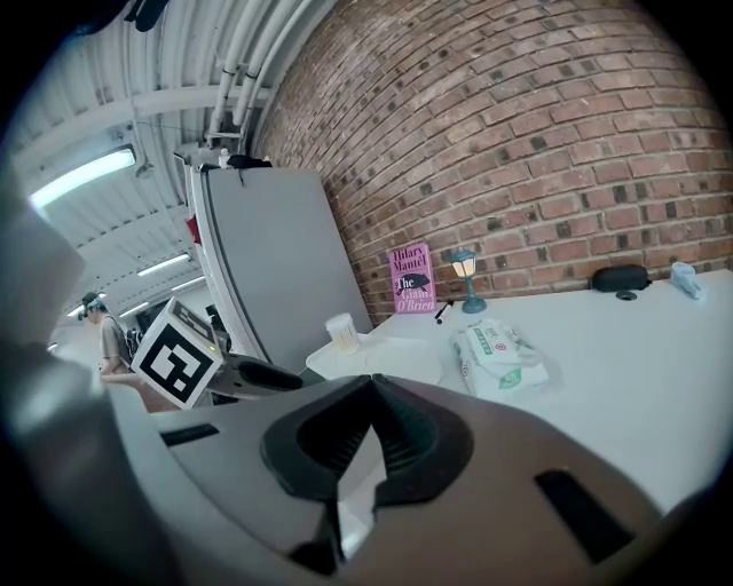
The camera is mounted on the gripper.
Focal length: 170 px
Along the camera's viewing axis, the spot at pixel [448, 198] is 482 mm out.
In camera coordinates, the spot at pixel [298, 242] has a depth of 643 mm.
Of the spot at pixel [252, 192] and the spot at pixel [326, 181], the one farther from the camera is the spot at pixel [326, 181].
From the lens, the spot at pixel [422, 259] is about 579 mm away.
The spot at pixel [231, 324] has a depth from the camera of 450 mm.
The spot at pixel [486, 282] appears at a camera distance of 494 mm.
